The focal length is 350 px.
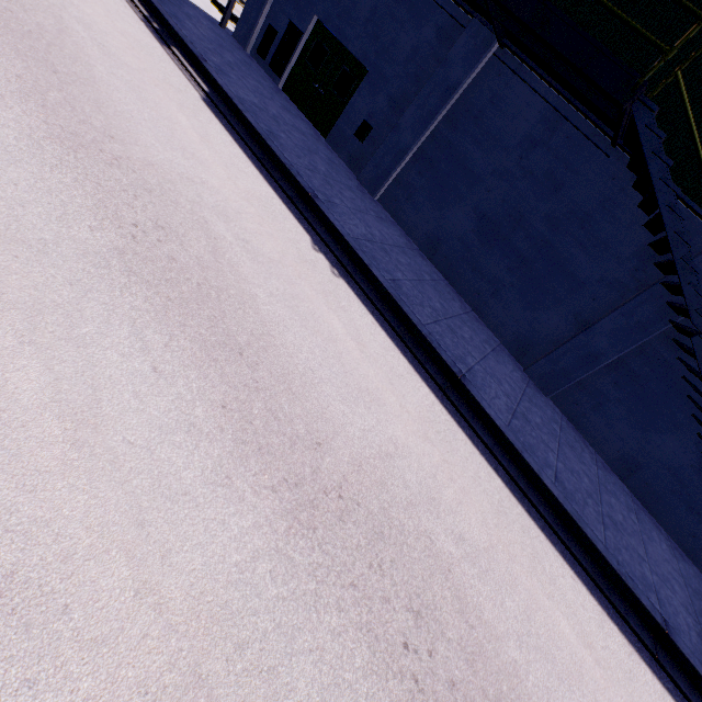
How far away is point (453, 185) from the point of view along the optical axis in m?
10.2

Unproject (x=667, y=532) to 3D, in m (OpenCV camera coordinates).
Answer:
(8.05, 4.62, 8.93)

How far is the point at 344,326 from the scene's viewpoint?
5633 mm

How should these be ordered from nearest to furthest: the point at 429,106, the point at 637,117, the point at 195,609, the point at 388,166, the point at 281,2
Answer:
the point at 195,609 → the point at 637,117 → the point at 429,106 → the point at 388,166 → the point at 281,2

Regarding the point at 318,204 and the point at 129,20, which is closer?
the point at 318,204

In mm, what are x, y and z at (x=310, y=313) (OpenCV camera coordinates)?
(-597, -564, 5234)

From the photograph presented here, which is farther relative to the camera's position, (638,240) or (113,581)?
(638,240)

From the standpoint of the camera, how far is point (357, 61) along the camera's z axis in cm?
1130

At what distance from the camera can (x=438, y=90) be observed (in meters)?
9.83

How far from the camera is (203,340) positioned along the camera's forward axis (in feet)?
11.8

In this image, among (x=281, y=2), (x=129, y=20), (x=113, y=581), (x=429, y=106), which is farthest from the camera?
(x=281, y=2)

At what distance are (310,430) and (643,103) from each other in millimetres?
7663

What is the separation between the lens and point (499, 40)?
8664 mm

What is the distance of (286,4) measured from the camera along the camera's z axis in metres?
12.1

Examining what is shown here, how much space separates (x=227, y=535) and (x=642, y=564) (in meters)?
8.03

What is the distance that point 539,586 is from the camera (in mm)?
4629

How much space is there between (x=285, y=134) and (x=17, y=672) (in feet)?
35.3

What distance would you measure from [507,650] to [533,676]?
39 centimetres

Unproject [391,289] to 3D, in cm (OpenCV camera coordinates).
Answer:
(82, -127, 718)

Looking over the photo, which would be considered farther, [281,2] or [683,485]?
[281,2]

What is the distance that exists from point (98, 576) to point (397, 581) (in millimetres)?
2434

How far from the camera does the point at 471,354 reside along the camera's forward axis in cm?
789

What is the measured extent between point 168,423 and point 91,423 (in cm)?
51
